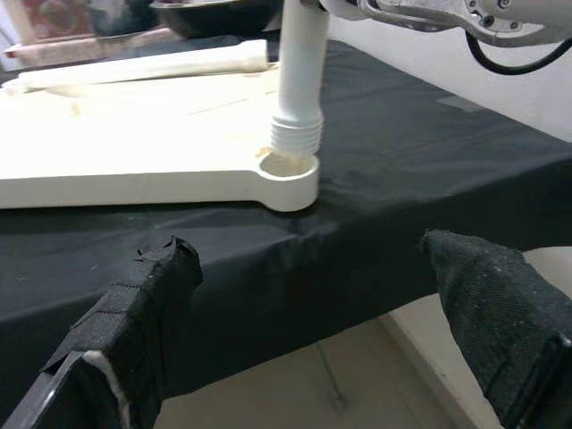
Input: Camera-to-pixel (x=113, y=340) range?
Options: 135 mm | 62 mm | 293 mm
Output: 62 mm
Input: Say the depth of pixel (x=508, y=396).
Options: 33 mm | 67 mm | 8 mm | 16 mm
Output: 67 mm
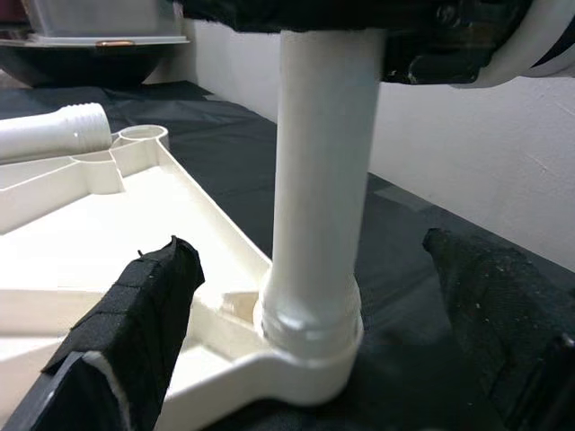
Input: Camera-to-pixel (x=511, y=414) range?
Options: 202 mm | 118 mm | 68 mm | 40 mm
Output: 68 mm
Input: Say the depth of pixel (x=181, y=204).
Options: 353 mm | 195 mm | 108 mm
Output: 353 mm
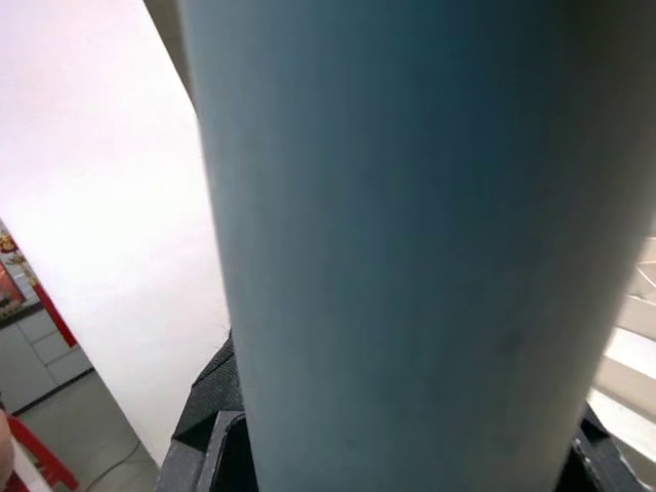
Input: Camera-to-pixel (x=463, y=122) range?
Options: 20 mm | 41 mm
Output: 41 mm
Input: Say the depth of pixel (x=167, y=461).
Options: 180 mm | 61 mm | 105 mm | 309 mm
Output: 61 mm
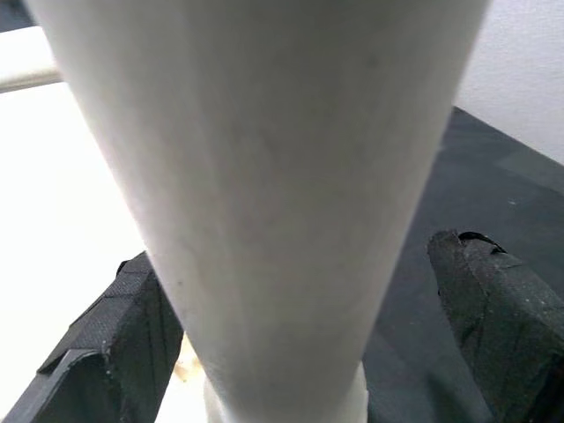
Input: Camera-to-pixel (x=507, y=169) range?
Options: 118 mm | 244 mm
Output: 244 mm
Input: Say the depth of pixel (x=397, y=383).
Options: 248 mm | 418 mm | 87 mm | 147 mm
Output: 147 mm
